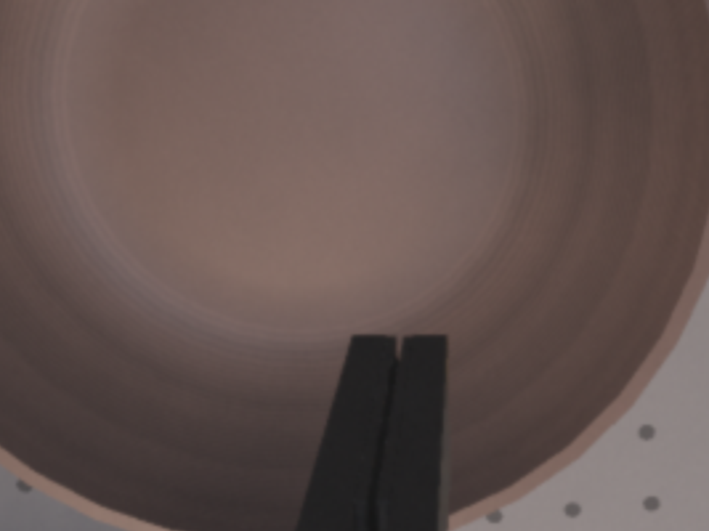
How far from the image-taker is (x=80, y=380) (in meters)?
0.182

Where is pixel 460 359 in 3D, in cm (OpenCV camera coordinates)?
(2.1, 1.8, 17.4)

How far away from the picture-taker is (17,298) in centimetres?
18.0

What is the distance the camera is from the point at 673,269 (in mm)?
147

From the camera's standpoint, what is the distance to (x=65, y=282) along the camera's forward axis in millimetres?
182

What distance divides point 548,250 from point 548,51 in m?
0.037

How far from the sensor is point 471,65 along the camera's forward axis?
0.532 ft

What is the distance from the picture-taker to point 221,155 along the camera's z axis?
0.175m

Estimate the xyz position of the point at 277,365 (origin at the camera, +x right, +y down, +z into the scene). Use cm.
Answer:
(-1.5, 2.0, 18.5)

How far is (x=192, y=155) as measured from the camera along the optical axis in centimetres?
17.6

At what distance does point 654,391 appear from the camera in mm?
182
